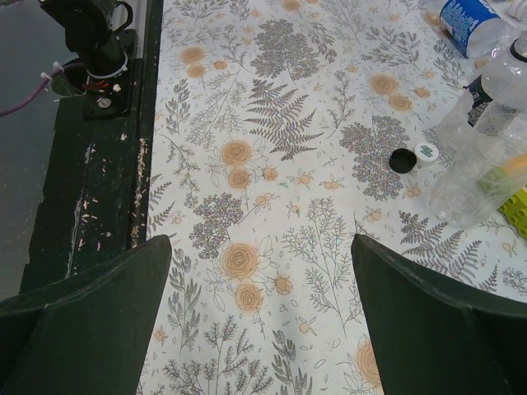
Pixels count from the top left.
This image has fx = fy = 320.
Supposing the image were spun a quarter turn four times, would the black cap at [403, 160] lie to the right or left of the bottle at [504, 72]? Left.
If this photo were flipped top-to-bottom, would the bottle at [504, 72] appear to the right or left of the black cap at [403, 160]? Right.
If the photo is cropped starting at the upper edge, would the white cap at [426, 152] be removed before the bottle at [504, 72]? No.
